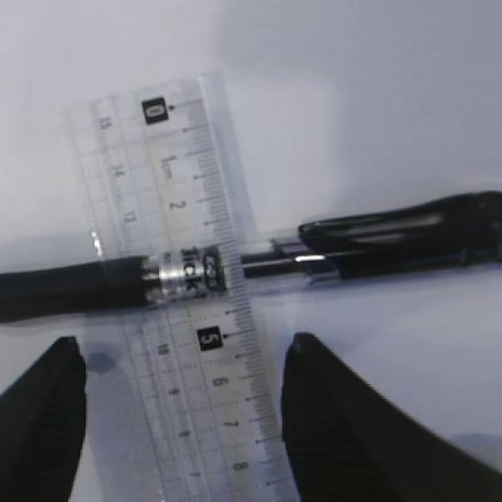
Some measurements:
State the distance between the gripper fingertips and the black pen at (194, 272).
[a] 9 cm [b] 2 cm [c] 4 cm
Answer: [b]
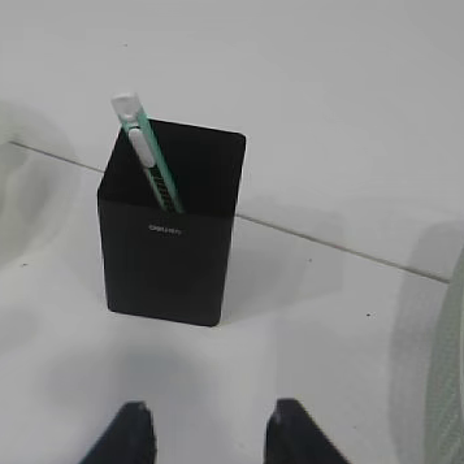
State the distance between the gripper fingertips and the teal-and-white stick at (148, 161).
[a] 51 cm [b] 29 cm
Answer: [b]
